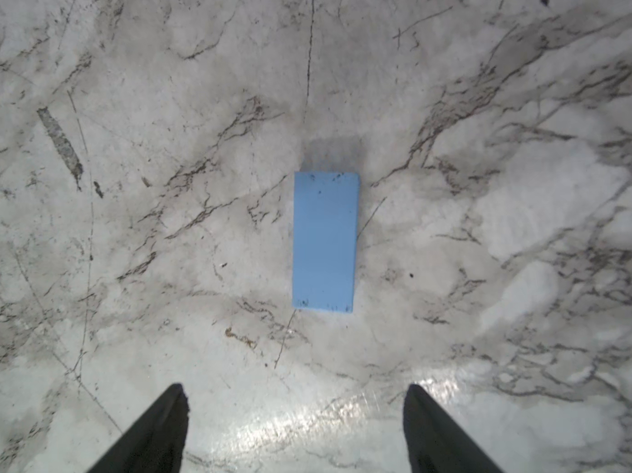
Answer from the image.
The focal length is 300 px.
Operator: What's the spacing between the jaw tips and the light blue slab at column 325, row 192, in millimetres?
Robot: approx 78 millimeters
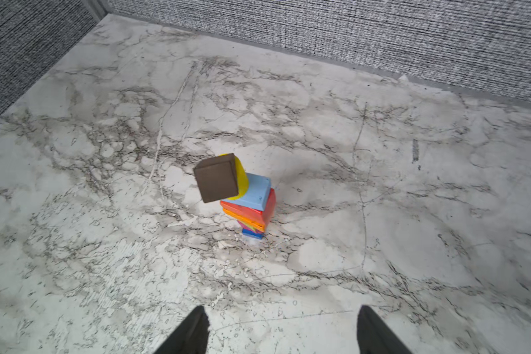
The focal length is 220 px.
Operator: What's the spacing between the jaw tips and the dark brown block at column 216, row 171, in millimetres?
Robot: approx 114 millimeters
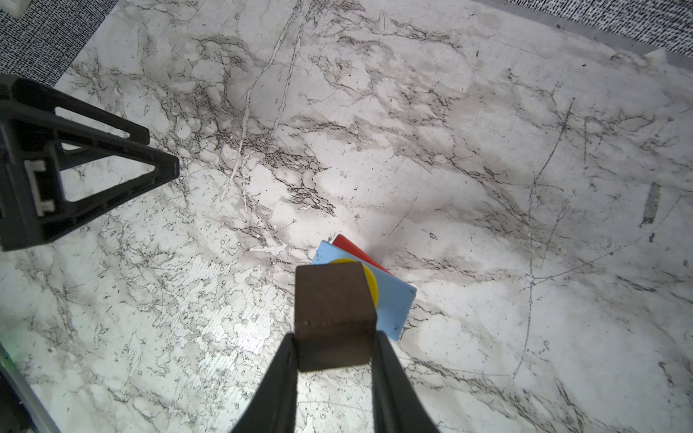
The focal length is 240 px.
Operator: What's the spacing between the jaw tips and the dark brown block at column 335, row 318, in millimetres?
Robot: approx 16 millimeters
